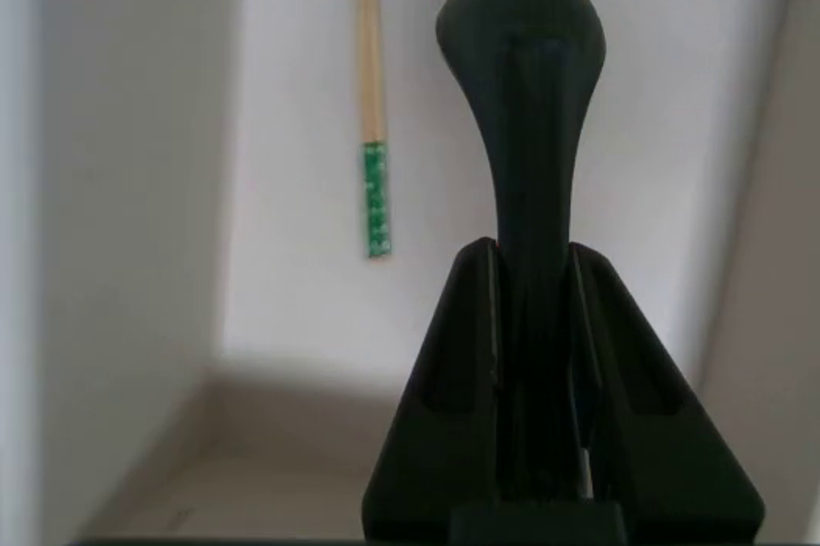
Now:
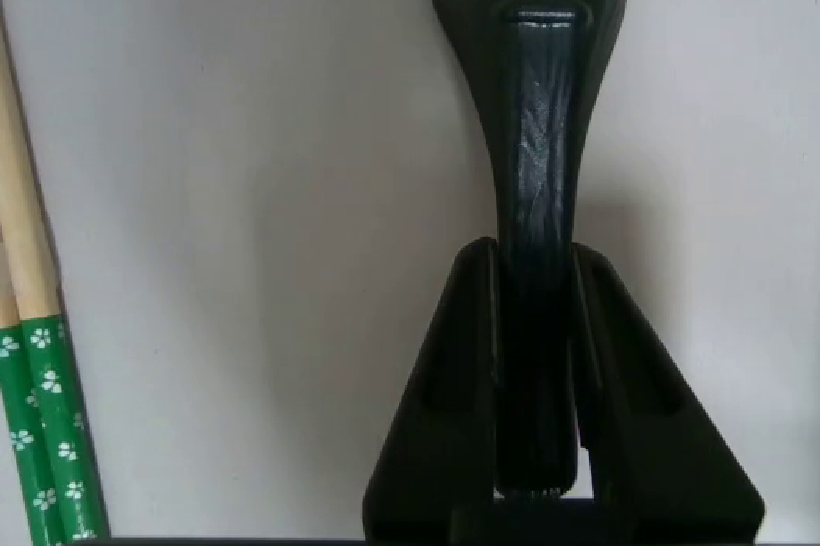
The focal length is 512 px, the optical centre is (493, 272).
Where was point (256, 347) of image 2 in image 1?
[442, 179]
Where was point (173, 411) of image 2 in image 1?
[405, 202]
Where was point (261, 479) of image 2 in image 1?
[437, 237]
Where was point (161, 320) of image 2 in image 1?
[404, 162]
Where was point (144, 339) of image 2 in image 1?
[396, 170]
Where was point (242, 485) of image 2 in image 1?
[429, 238]
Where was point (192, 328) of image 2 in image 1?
[416, 167]
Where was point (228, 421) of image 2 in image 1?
[427, 210]
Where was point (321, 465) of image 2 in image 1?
[463, 234]
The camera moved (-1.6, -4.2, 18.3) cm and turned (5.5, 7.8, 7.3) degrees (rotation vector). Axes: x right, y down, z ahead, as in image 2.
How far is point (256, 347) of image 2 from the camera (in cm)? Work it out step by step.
Match in image 1: (442, 179)
Lens distortion: small
Corrected for the turn = (442, 179) rotated by (-5.5, -7.8, -7.3) degrees = (363, 239)
Shift in y = 239 - 347 = -108 px
Pixels from centre = 239 - 272 = -33 px
Depth = (focal length * move down - pixels from centre * move ahead) / shift = (512 * (-4.2) - (-33) * 18.3) / (-108) = (-2150.4 - (-603.9)) / (-108) = -1546.5 / (-108) = 14.3 cm
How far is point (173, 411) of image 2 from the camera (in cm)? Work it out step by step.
Match in image 1: (405, 202)
Lens distortion: small
Corrected for the turn = (405, 202) rotated by (-5.5, -7.8, -7.3) degrees = (327, 267)
Shift in x = 327 - 173 = 154 px
Pixels from centre = 327 - 493 = -166 px
Depth = (focal length * move right - pixels from centre * move ahead) / shift = (512 * (-1.6) - (-166) * 18.3) / 154 = (-819.2 - (-3037.8)) / 154 = 2218.6 / 154 = 14.4 cm
